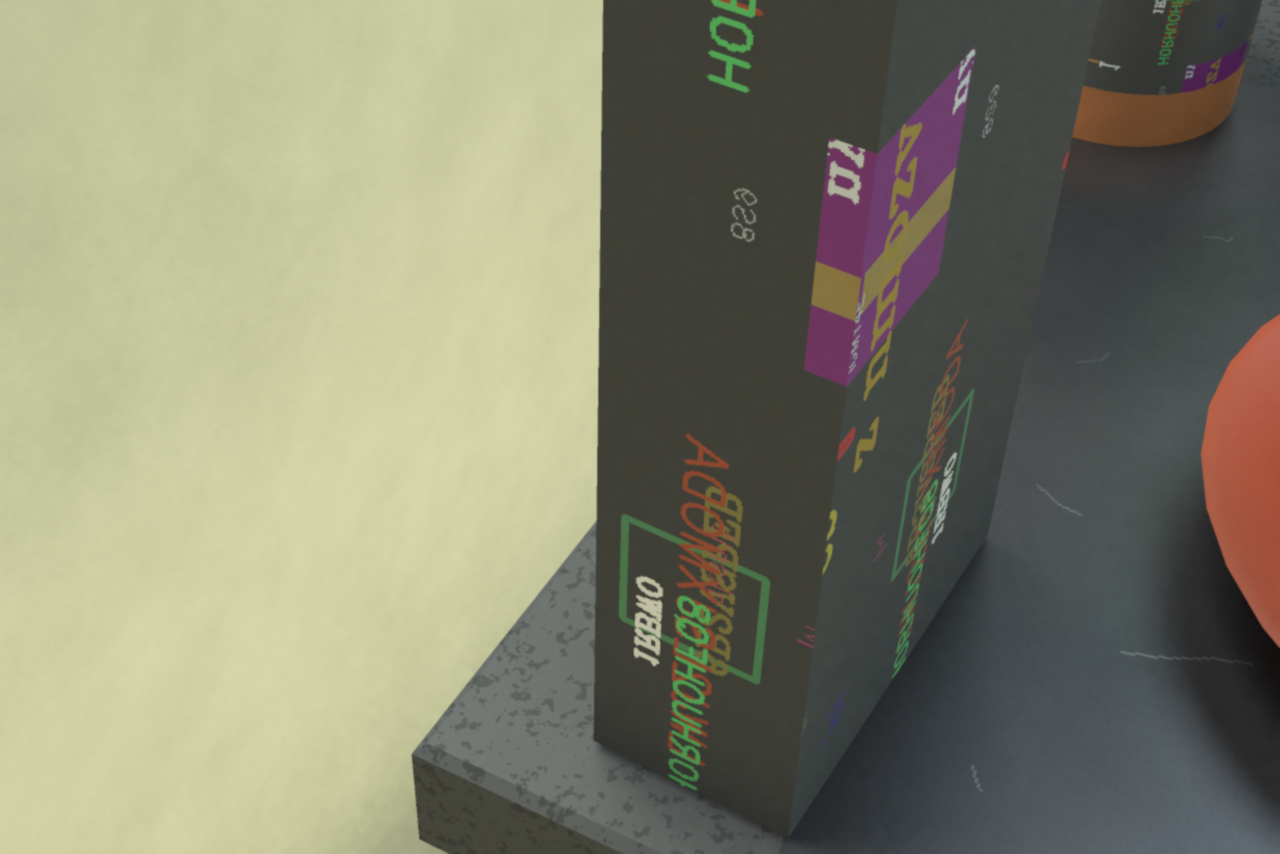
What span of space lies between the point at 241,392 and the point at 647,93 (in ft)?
1.770

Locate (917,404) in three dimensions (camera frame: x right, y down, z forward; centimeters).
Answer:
(4.1, -0.3, 28.4)

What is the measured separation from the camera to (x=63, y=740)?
724 millimetres

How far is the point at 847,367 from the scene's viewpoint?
0.808 feet

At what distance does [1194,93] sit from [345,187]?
0.398 m

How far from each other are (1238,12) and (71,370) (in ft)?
1.306

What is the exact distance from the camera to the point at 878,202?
0.231m

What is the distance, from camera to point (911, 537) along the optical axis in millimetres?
313

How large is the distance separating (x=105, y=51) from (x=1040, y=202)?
0.394 m

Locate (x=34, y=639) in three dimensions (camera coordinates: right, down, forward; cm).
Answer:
(-21.8, 7.6, 68.5)

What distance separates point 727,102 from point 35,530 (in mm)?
491

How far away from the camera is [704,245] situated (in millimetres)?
247

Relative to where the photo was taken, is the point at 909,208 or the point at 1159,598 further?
the point at 1159,598

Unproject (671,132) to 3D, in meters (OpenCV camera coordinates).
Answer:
(0.004, -0.037, 0.239)

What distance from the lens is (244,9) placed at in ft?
2.190

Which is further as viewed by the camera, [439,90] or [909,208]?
[439,90]

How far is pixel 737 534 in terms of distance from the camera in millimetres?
277

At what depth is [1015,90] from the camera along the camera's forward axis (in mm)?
266

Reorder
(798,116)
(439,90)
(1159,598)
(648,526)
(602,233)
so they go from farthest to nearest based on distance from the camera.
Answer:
(439,90)
(1159,598)
(648,526)
(602,233)
(798,116)

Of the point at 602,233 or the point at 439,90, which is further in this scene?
the point at 439,90

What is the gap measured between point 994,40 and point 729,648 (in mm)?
102

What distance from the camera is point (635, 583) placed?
0.297 meters

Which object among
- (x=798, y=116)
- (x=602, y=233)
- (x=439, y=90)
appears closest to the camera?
(x=798, y=116)
